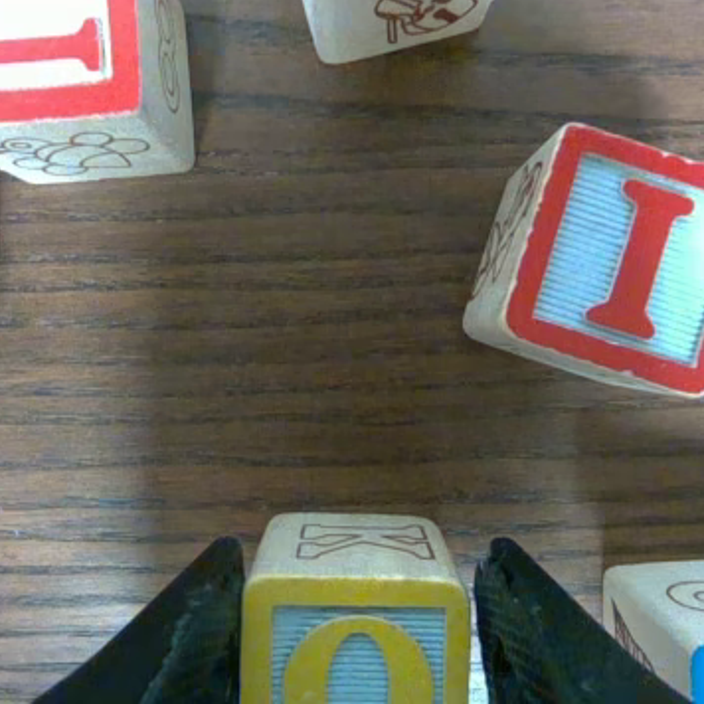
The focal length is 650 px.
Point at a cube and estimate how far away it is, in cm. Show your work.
Pixel: (354, 596)
Edges: (244, 609), (469, 609)
Span in pixels = 469 - 244 = 225 px
Real span ~ 2.8 cm
Depth = focal length * real span / span in pixels = 650 * 2.8 / 225 = 8.1 cm
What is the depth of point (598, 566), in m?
0.114
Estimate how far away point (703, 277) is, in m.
0.083
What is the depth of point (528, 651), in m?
0.070
